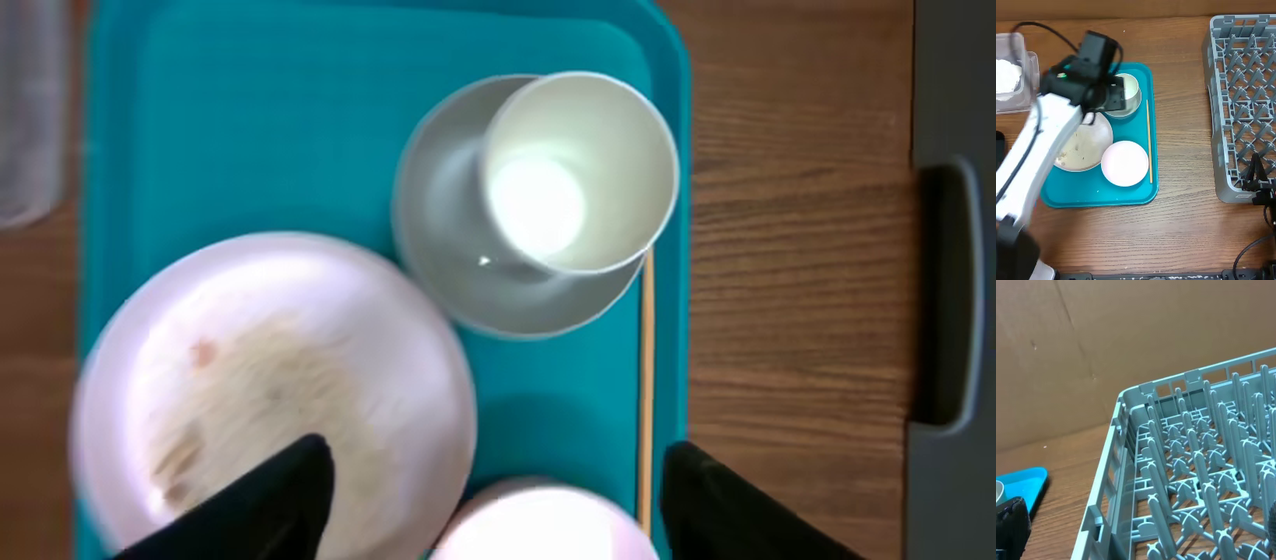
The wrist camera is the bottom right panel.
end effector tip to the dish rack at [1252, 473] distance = 22.9 cm.
